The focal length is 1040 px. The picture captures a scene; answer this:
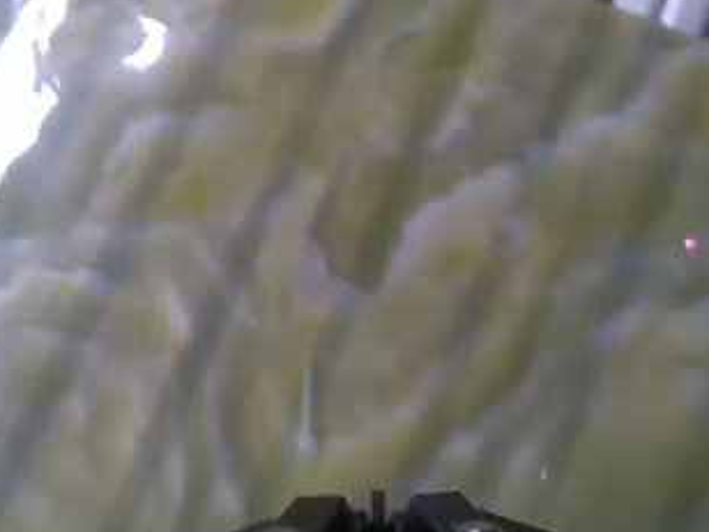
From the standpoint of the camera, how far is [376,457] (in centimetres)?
33.2

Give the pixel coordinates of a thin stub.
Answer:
(378, 498)

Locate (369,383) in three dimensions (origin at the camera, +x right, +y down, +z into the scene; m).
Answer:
(0.005, 0.038, 0.337)

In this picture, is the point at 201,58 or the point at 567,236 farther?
the point at 201,58

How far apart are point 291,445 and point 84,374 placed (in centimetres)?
7.3

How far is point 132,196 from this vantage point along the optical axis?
35.9 cm

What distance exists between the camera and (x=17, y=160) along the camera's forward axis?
366mm

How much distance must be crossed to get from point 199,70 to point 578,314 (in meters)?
0.156

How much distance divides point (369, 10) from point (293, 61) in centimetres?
3.2

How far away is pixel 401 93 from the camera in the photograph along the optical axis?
356 millimetres

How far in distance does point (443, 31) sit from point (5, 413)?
195 millimetres

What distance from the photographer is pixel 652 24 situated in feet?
1.151

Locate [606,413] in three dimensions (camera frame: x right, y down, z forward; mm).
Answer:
(80, 46, 327)

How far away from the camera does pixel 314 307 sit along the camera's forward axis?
0.344 meters

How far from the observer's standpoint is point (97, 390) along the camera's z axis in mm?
347

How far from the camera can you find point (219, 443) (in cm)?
33.9

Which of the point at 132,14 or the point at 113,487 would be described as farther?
the point at 132,14
